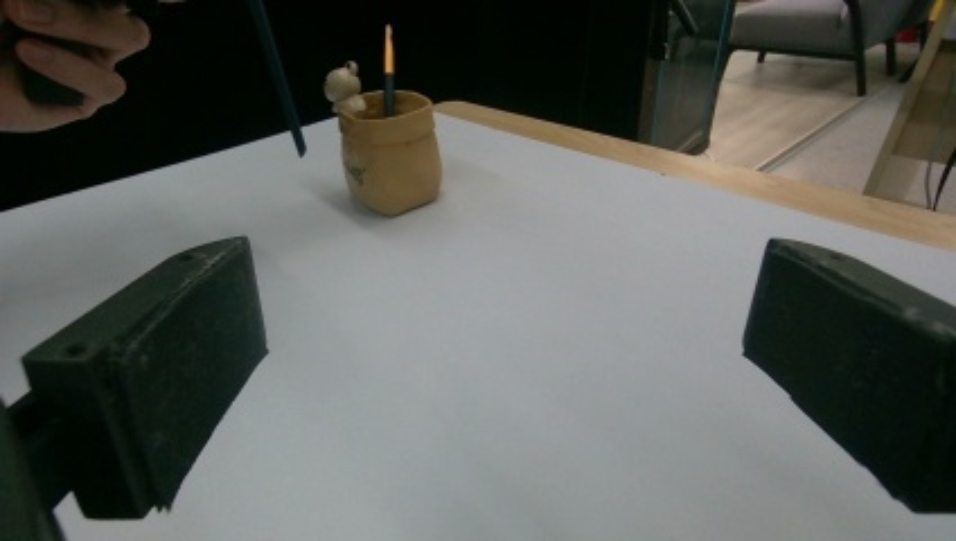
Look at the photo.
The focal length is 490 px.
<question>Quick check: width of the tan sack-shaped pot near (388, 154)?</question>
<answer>around 7.2 cm</answer>
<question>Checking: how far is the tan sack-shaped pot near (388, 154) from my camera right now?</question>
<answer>around 35.2 cm</answer>
